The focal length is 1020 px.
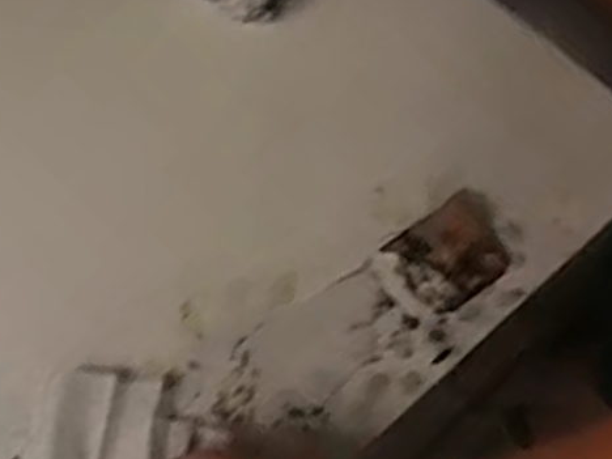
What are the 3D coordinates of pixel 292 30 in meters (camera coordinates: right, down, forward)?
(-0.007, -0.109, 0.556)

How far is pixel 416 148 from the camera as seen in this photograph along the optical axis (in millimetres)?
518

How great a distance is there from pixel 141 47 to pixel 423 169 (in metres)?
0.170

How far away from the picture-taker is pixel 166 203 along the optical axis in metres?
0.508

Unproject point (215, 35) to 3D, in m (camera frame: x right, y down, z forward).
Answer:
(-0.050, -0.106, 0.555)

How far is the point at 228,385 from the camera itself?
18.00 inches

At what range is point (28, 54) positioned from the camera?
56.5 cm

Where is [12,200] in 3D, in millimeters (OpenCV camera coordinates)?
(-150, -15, 523)

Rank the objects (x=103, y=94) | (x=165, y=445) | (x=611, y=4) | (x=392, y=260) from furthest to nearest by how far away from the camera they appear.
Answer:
(x=611, y=4), (x=103, y=94), (x=392, y=260), (x=165, y=445)

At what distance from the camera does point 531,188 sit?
50.2cm

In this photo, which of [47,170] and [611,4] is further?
[611,4]

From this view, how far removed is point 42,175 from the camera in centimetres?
52.8

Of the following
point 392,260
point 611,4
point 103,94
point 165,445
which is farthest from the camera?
point 611,4

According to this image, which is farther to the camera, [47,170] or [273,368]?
[47,170]

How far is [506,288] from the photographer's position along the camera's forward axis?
1.563 feet

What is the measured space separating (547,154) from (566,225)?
39 mm

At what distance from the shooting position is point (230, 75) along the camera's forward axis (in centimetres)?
54.6

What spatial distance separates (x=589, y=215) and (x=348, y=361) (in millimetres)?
140

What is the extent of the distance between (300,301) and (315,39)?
0.157 m

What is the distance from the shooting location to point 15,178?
20.92 inches

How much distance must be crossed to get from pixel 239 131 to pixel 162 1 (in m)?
0.093

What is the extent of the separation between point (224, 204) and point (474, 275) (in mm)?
127
